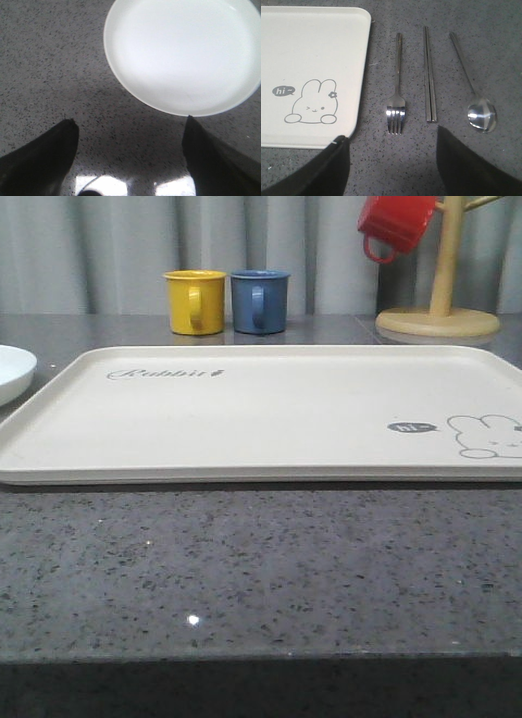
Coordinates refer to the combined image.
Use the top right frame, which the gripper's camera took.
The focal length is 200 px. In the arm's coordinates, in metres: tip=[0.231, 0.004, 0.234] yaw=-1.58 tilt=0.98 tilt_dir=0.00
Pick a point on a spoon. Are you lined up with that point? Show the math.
Spoon: pixel (475, 92)
Spot straight below the gripper: (397, 190)
Error right in the picture ≈ 0.112 m
Error up in the picture ≈ 0.122 m
Picture right, in the arm's axes = (cos(yaw), sin(yaw)) = (cos(-1.58), sin(-1.58)) = (-0.009, -1.000)
Picture up, in the arm's axes = (-sin(yaw), cos(yaw)) = (1.000, -0.009)
Move = error right × picture right + error up × picture up = 0.112 × (-0.009, -1.000) + 0.122 × (1.000, -0.009) = (0.121, -0.113) m
Target = tip + move = (0.231, 0.004) + (0.121, -0.113) = (0.352, -0.109) m
Length of the move = √(0.121² + (-0.113)²) = 0.166 m
Lined up (within 0.02 m)? 0.166 ≥ 0.02, so no
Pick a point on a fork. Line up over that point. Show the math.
Fork: pixel (396, 92)
Spot straight below the gripper: (397, 190)
Error right in the picture ≈ 0.002 m
Error up in the picture ≈ 0.122 m
Picture right, in the arm's axes = (cos(yaw), sin(yaw)) = (cos(-1.58), sin(-1.58)) = (-0.009, -1.000)
Picture up, in the arm's axes = (-sin(yaw), cos(yaw)) = (1.000, -0.009)
Move = error right × picture right + error up × picture up = 0.002 × (-0.009, -1.000) + 0.122 × (1.000, -0.009) = (0.122, -0.003) m
Target = tip + move = (0.231, 0.004) + (0.122, -0.003) = (0.353, 0.001) m
Length of the move = √(0.122² + (-0.003)²) = 0.122 m
Already lined up (within 0.02 m)? 0.122 ≥ 0.02, so no
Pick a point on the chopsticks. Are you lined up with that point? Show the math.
Chopsticks: pixel (429, 77)
Spot straight below the gripper: (397, 190)
Error right in the picture ≈ 0.052 m
Error up in the picture ≈ 0.148 m
Picture right, in the arm's axes = (cos(yaw), sin(yaw)) = (cos(-1.58), sin(-1.58)) = (-0.009, -1.000)
Picture up, in the arm's axes = (-sin(yaw), cos(yaw)) = (1.000, -0.009)
Move = error right × picture right + error up × picture up = 0.052 × (-0.009, -1.000) + 0.148 × (1.000, -0.009) = (0.148, -0.053) m
Target = tip + move = (0.231, 0.004) + (0.148, -0.053) = (0.379, -0.049) m
Length of the move = √(0.148² + (-0.053)²) = 0.157 m
Lined up (within 0.02 m)? 0.157 ≥ 0.02, so no
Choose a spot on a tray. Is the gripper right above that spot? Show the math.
Tray: pixel (310, 49)
Spot straight below the gripper: (397, 190)
Error right in the picture ≈ -0.137 m
Error up in the picture ≈ 0.212 m
Picture right, in the arm's axes = (cos(yaw), sin(yaw)) = (cos(-1.58), sin(-1.58)) = (-0.009, -1.000)
Picture up, in the arm's axes = (-sin(yaw), cos(yaw)) = (1.000, -0.009)
Move = error right × picture right + error up × picture up = -0.137 × (-0.009, -1.000) + 0.212 × (1.000, -0.009) = (0.213, 0.135) m
Target = tip + move = (0.231, 0.004) + (0.213, 0.135) = (0.444, 0.139) m
Length of the move = √(0.213² + 0.135²) = 0.252 m
Lined up (within 0.02 m)? 0.252 ≥ 0.02, so no
